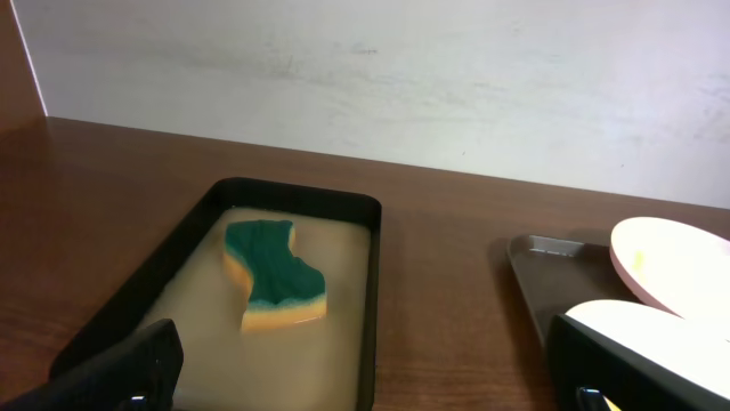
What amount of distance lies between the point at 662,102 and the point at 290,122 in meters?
0.574

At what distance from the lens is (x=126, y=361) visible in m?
0.074

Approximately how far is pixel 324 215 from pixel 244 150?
24.0cm

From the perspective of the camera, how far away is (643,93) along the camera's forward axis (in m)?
0.550

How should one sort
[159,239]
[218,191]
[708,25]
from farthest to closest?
[708,25]
[218,191]
[159,239]

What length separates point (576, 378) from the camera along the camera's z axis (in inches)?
3.23

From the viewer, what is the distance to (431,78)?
0.554 metres

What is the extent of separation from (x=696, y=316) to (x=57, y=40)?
0.898m

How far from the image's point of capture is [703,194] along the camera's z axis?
0.628 meters

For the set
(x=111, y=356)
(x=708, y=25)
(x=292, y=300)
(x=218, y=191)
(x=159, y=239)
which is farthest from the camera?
(x=708, y=25)

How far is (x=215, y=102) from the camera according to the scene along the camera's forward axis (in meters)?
0.591

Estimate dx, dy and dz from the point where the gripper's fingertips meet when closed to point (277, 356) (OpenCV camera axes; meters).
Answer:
(-0.064, 0.078, 0.179)

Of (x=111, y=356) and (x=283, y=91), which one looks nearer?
(x=111, y=356)

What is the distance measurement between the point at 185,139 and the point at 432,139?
40.6 cm

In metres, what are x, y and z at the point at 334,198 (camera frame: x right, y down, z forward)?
(-0.035, -0.010, 0.430)

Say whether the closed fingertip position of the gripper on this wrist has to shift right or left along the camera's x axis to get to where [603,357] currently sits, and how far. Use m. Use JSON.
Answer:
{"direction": "right", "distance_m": 0.049}

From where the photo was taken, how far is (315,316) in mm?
302

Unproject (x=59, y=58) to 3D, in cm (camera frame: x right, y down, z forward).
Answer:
(-47.5, -23.0, 57.0)

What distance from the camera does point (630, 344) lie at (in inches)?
12.83

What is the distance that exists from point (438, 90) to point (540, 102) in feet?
0.515

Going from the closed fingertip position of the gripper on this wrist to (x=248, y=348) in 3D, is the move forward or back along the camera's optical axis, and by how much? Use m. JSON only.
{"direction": "forward", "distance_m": 0.182}

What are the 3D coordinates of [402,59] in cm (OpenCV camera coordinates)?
(5.4, -21.5, 54.2)

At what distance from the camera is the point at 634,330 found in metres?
0.333

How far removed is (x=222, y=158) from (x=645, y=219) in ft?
1.912

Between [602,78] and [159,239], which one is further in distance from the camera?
[602,78]

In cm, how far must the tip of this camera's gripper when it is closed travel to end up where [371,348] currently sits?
18.7

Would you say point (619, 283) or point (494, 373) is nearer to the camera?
point (494, 373)
